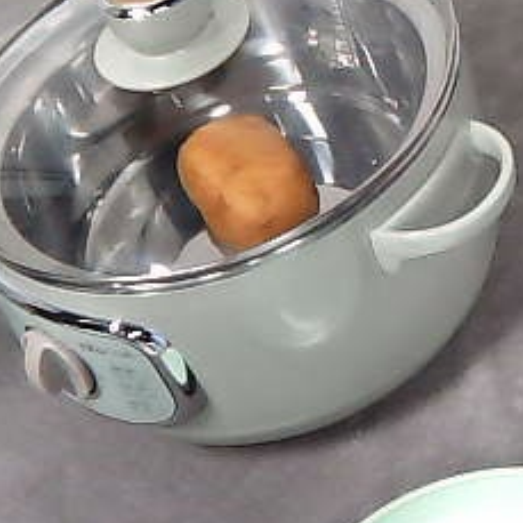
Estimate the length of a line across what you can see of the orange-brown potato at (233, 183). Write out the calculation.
Real span ≈ 5.5 cm
Edges: (195, 203), (295, 153)
Span in pixels = sqrt((295 - 195)^2 + (203 - 153)^2) = 112 px
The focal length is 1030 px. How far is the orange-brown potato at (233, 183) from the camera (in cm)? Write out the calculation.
Distance from the camera = focal length * real span / span in pixels = 1030 * 5.5 / 112 = 50.6 cm
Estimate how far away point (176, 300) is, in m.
0.40
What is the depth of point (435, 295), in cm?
45.1
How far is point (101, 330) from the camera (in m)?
0.42
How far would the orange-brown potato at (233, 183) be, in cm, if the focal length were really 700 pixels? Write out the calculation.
Distance from the camera = focal length * real span / span in pixels = 700 * 5.5 / 112 = 34.4 cm
